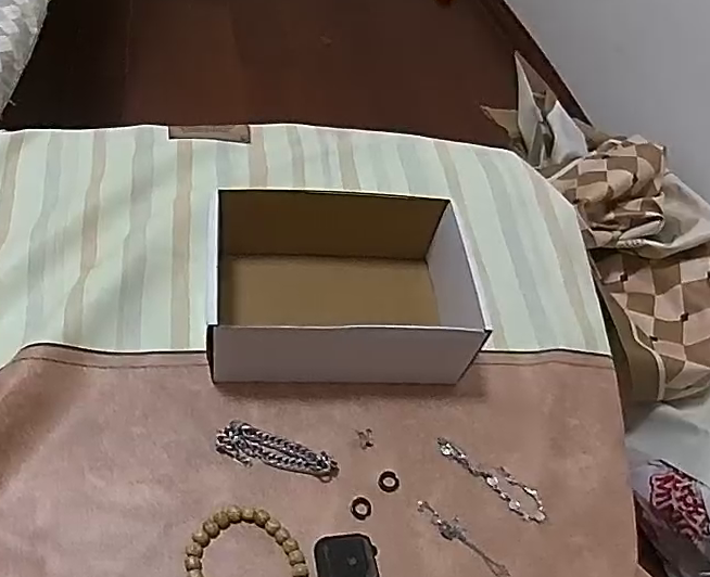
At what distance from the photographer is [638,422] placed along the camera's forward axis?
2.965ft

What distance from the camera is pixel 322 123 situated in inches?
53.79

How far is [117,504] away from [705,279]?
2.844 feet

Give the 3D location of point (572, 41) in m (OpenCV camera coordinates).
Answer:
(0.525, -0.596, 1.444)

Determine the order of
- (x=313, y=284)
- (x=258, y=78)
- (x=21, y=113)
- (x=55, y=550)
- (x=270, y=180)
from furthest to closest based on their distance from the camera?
(x=258, y=78) > (x=21, y=113) > (x=270, y=180) > (x=313, y=284) > (x=55, y=550)

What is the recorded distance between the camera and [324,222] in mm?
503

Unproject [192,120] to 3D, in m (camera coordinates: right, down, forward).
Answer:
(-0.313, -0.351, 1.307)

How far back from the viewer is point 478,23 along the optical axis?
178.4 cm

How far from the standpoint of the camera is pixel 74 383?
16.49 inches

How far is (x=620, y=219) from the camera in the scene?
0.927 meters

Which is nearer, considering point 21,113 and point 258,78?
point 21,113

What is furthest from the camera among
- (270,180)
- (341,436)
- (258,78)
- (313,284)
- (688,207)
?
(258,78)

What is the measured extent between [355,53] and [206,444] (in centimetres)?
133.4

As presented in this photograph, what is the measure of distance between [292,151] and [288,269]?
0.140 m

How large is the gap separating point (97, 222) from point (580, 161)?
0.762 metres

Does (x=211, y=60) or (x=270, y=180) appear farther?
(x=211, y=60)

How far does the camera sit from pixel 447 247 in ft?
1.640

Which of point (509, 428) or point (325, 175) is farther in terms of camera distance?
point (325, 175)

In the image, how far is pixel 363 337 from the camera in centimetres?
42.0

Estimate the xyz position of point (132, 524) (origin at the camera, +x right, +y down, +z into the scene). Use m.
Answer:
(-0.135, 0.144, 0.374)

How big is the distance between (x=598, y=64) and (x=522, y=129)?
432mm

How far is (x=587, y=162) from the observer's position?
0.987m

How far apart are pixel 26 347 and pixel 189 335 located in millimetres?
116
